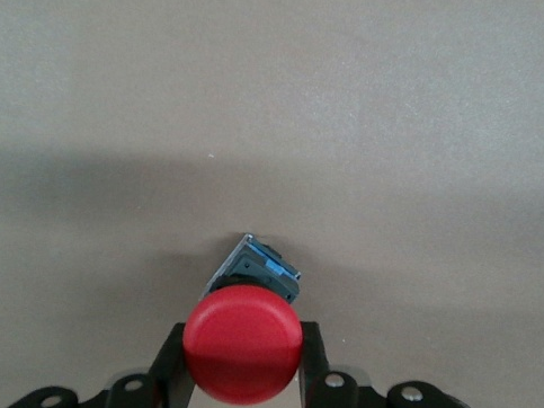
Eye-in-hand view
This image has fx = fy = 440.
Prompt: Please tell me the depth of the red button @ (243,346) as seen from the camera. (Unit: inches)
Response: 5 inches

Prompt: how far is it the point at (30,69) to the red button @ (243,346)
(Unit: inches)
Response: 6 inches

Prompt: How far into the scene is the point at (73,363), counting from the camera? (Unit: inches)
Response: 9 inches

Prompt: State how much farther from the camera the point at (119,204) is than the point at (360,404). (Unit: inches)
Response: 3 inches

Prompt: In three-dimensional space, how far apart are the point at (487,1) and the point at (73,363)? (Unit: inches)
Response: 10 inches

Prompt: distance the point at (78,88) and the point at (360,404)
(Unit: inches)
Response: 7 inches

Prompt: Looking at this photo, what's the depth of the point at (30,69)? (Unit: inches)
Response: 8 inches

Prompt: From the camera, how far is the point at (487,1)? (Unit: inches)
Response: 8 inches

